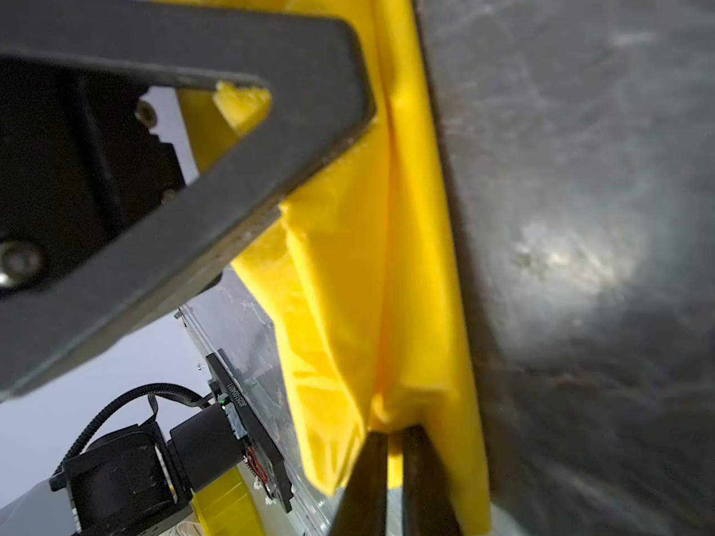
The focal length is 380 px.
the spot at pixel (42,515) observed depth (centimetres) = 32.1
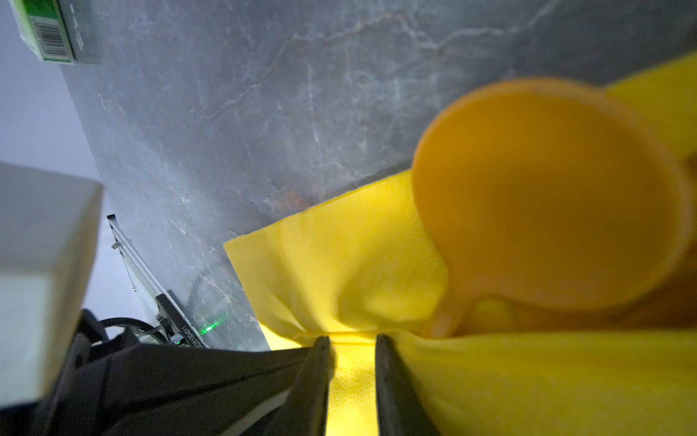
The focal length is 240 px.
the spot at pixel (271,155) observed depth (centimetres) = 10.4
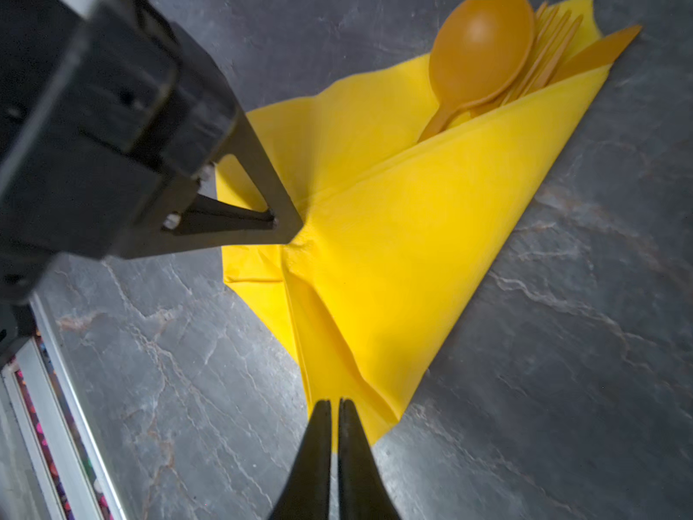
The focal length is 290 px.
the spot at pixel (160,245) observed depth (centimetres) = 10.4
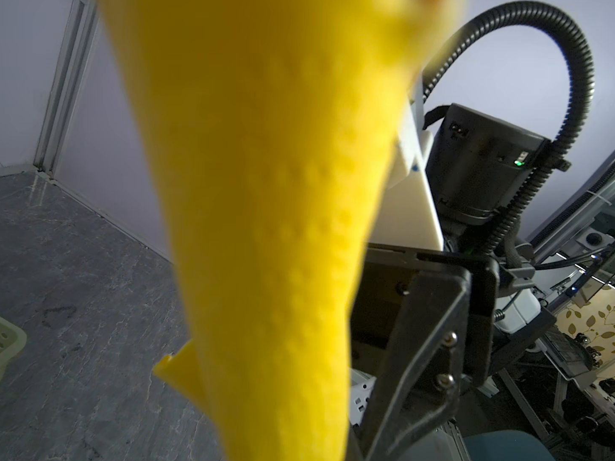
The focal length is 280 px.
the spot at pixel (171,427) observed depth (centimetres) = 40.8
